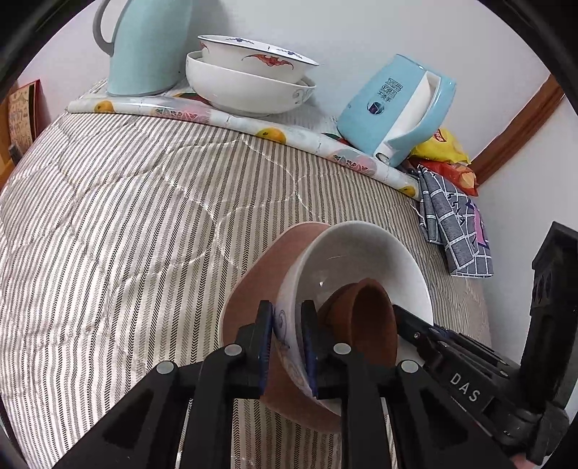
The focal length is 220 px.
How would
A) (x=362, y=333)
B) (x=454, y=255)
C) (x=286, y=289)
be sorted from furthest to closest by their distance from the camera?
(x=454, y=255), (x=362, y=333), (x=286, y=289)

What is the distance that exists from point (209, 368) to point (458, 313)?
0.394 m

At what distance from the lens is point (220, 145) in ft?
0.762

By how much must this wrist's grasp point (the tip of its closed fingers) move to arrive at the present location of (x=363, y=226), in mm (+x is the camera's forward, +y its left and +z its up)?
(1, -49, 50)

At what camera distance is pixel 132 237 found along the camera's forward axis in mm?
152

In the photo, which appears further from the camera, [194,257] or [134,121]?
[134,121]

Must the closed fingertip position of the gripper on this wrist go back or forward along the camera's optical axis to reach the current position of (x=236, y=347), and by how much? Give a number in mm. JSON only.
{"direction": "back", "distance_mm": 52}

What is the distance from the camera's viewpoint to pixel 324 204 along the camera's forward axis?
0.823 feet

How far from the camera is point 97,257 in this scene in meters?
0.132

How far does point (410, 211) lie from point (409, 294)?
245mm

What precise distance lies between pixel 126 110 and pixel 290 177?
9.70 inches

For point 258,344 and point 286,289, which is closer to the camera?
point 258,344

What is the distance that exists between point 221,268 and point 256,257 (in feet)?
0.106

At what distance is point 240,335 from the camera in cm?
9.1

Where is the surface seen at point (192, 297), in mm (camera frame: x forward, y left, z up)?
(154, 70, -35)

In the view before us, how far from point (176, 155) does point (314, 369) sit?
234mm

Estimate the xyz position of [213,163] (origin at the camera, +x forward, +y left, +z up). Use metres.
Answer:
(0.217, 0.077, 0.093)

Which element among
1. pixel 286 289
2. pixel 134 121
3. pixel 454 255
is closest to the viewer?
pixel 286 289

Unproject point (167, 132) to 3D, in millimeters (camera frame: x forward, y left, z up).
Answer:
(212, 142, 143)

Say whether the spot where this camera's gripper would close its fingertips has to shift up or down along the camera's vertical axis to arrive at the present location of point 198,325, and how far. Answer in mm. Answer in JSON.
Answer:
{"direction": "down", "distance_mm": 19}

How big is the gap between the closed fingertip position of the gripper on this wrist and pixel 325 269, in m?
0.035

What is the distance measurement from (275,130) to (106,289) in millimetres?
252

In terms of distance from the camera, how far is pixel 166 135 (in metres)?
0.210

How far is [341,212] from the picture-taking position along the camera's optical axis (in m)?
0.256

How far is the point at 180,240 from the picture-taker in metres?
0.169

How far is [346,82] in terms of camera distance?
343mm
